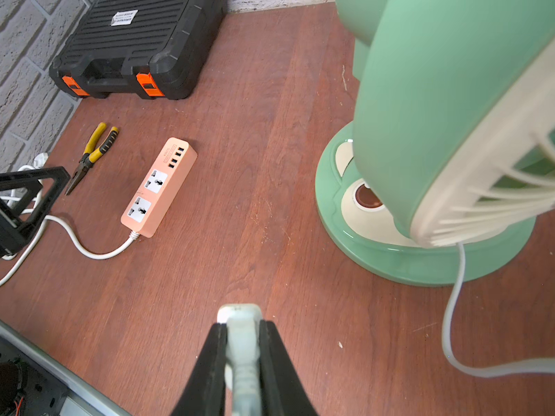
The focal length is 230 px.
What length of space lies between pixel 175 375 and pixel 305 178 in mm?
302

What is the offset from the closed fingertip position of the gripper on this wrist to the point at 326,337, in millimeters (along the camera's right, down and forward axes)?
(67, 87, 182)

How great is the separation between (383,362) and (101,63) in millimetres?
682

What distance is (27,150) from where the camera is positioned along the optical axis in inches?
18.37

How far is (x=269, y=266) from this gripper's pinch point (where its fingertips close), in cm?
22.1

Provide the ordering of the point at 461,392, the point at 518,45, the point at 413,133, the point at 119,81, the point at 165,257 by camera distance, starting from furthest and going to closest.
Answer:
the point at 119,81
the point at 165,257
the point at 461,392
the point at 413,133
the point at 518,45

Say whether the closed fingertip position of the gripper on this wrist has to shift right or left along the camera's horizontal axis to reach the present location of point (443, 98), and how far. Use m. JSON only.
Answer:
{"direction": "right", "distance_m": 0.065}

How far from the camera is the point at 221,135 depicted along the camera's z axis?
1.363 feet

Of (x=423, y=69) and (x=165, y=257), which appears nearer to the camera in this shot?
(x=423, y=69)

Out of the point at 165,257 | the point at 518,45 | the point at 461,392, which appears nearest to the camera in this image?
the point at 518,45

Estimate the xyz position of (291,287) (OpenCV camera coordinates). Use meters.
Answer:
(0.016, 0.094, 0.301)

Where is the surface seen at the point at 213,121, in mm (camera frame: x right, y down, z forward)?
(-123, -154, 431)

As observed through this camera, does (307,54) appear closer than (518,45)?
No

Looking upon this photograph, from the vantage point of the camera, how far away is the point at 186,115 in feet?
1.471

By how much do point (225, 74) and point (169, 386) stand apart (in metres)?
0.510

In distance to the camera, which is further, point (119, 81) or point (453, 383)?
point (119, 81)

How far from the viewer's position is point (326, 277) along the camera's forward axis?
0.980 ft

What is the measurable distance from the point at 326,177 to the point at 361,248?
9.4 centimetres

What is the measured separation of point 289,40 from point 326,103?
7.36 inches

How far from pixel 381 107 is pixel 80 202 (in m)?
0.534

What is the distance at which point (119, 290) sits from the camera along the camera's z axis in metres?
0.335

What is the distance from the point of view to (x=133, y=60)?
41.7 centimetres

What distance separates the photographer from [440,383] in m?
0.252

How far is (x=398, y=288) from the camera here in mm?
284

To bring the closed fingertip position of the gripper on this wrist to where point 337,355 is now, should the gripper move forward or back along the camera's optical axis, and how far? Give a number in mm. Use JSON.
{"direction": "forward", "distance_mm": 175}

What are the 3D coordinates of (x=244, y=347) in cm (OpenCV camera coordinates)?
(-1.1, 4.3, 7.6)

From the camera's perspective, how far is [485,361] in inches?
10.02
